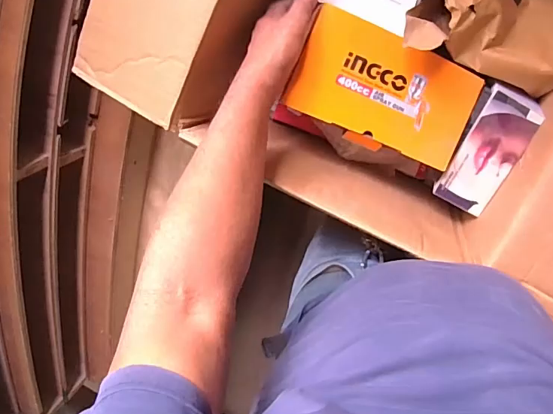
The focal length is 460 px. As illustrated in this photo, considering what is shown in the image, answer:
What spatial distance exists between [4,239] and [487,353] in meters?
0.689

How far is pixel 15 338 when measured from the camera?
750mm

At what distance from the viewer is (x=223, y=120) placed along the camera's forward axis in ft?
1.372

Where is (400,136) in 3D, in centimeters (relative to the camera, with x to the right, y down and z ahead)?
(14.2, -8.3, 51.8)

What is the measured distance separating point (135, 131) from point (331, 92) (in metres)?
0.431

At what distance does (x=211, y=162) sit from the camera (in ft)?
1.279

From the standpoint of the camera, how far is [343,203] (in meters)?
0.507

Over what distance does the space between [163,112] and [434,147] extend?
31.9cm

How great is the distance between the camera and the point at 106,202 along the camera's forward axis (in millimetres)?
828

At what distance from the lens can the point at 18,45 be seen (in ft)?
1.702

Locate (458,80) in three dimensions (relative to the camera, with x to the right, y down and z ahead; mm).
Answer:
(211, -152, 502)

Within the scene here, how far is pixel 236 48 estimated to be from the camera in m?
0.527

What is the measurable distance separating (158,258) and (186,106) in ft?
0.756

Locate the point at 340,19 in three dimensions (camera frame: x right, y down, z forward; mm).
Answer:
(63, -203, 469)

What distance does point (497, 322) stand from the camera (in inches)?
11.70

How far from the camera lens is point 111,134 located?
2.540ft
